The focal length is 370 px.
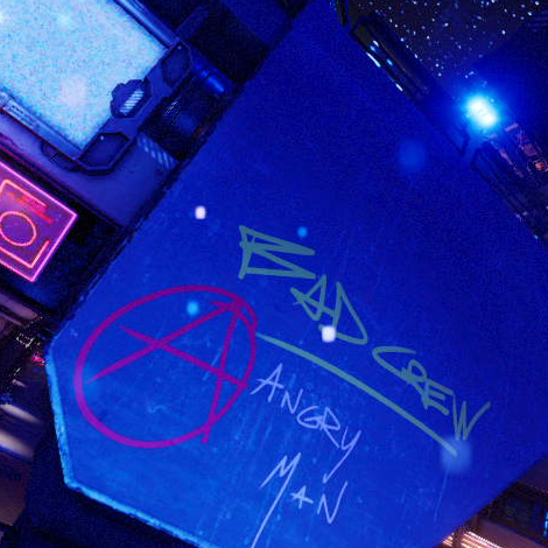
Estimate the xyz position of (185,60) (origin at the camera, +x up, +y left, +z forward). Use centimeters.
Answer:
(211, 87, 357)

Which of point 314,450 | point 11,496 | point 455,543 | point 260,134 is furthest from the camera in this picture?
point 11,496

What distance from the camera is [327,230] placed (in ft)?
14.6

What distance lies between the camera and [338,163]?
471 cm

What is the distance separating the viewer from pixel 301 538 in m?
3.70

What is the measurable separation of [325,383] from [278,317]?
2.97 ft

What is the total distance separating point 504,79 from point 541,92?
38.4 inches

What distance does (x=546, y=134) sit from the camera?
425 inches

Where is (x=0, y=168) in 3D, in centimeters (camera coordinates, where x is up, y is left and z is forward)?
(98, 254, 331)

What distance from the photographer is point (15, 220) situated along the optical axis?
11.6ft

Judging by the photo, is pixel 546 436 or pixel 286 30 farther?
pixel 546 436

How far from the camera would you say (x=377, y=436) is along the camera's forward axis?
4.36 m

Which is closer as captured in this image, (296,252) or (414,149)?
(296,252)

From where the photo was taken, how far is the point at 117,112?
3.31 meters

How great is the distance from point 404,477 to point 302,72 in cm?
501

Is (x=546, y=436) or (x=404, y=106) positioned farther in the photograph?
(x=546, y=436)

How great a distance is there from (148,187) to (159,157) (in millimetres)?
355

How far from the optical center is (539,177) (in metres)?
11.8

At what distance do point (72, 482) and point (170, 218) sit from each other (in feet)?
7.53

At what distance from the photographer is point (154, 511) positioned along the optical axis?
10.1 feet

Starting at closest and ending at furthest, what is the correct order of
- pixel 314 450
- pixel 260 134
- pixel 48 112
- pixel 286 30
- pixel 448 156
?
pixel 48 112, pixel 314 450, pixel 260 134, pixel 286 30, pixel 448 156

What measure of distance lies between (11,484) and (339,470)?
1030 inches

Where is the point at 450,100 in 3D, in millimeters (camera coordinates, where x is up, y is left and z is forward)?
(3038, -3067, 6611)
